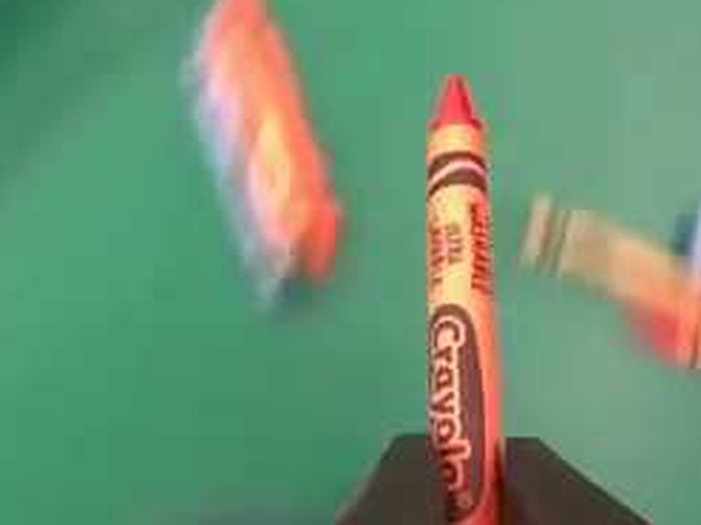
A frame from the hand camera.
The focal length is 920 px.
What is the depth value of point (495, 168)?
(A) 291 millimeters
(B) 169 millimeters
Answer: A
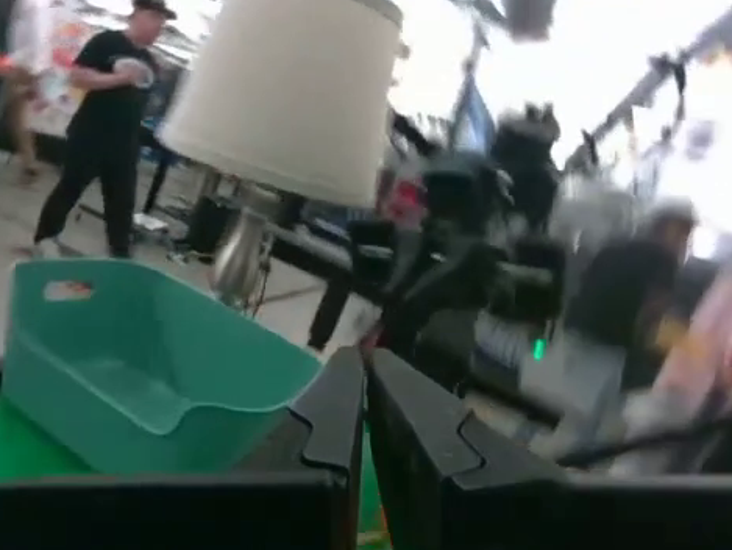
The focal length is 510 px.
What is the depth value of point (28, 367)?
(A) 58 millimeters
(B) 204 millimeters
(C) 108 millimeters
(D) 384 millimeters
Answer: D
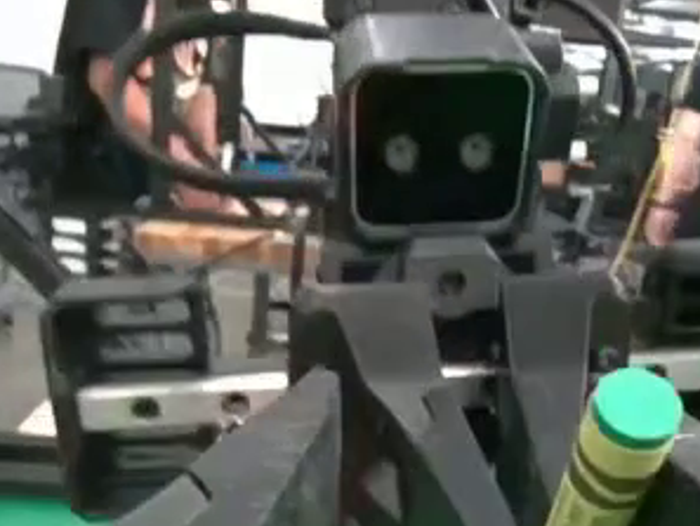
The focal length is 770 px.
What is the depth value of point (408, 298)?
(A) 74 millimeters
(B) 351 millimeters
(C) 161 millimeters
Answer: C
